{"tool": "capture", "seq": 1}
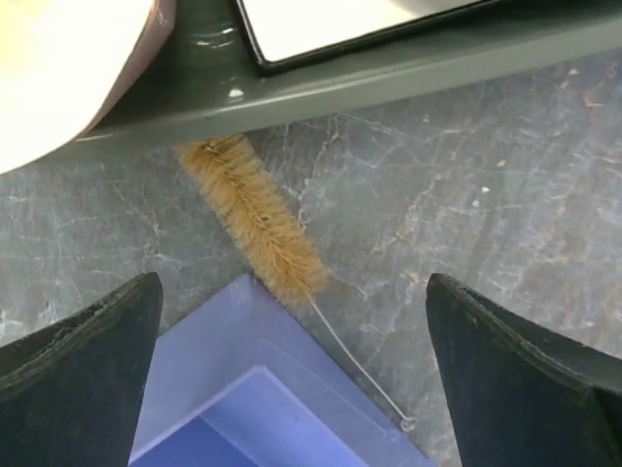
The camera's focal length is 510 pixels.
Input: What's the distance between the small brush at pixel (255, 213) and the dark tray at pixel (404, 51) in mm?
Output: roughly 83 mm
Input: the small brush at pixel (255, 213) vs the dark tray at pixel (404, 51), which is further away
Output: the small brush
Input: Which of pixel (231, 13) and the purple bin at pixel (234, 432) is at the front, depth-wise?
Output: pixel (231, 13)
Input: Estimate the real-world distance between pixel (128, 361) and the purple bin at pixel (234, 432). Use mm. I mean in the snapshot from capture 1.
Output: roughly 154 mm
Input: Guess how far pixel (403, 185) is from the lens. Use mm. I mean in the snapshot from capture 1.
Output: roughly 226 mm
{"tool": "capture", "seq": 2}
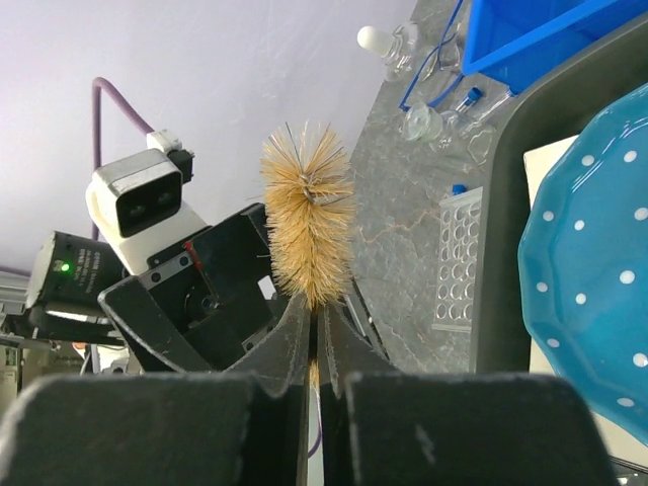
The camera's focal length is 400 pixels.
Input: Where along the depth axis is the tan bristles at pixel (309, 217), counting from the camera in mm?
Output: roughly 116 mm
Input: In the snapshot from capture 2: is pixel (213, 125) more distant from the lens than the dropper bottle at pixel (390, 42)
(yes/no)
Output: yes
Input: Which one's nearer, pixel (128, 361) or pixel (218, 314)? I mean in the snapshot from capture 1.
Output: pixel (128, 361)
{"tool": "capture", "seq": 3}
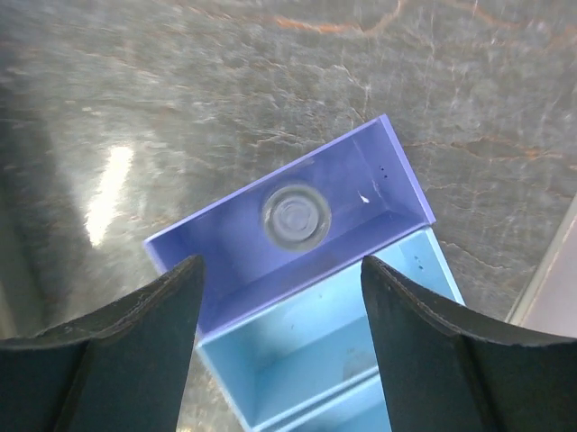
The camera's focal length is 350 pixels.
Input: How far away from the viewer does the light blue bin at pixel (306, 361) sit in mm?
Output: roughly 279 mm
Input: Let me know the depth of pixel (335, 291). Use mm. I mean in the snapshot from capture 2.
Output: roughly 125 mm
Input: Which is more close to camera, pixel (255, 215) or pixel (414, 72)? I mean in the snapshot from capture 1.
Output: pixel (414, 72)
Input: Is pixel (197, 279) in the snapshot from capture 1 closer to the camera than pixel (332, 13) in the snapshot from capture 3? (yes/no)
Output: yes
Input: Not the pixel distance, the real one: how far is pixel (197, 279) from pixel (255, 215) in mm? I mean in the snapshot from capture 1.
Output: roughly 48 mm
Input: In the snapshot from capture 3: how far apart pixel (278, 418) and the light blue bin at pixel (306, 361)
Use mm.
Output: roughly 53 mm
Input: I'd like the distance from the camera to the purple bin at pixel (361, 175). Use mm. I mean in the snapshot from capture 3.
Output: roughly 286 mm
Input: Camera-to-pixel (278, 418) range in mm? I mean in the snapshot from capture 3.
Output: roughly 235 mm
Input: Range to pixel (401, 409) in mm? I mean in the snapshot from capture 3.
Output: roughly 101 mm
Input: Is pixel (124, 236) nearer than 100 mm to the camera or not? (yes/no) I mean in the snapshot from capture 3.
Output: no
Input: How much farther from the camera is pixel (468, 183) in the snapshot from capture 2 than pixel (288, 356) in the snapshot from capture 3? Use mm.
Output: 131 mm
